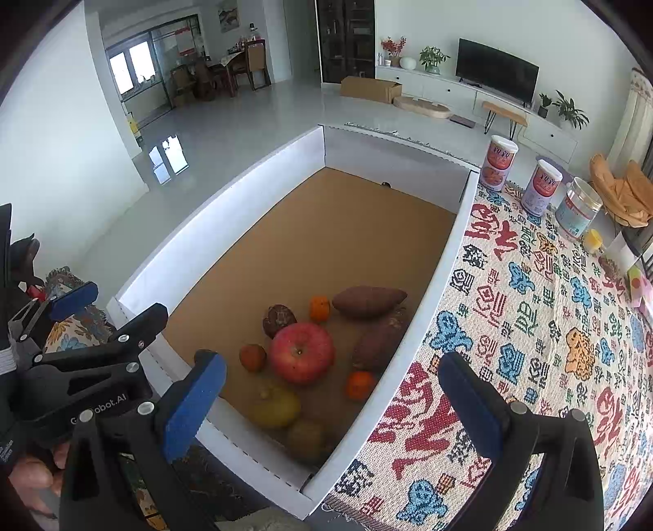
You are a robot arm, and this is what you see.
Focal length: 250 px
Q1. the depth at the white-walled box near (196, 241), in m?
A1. Around 0.312 m.

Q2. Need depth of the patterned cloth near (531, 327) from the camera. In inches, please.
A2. About 11.1 in.

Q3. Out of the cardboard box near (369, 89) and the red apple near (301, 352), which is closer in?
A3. Looks like the red apple.

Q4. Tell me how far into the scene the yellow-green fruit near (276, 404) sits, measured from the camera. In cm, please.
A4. Around 23.1 cm.

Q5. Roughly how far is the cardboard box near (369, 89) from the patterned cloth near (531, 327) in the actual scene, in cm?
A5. Just about 288.8 cm.

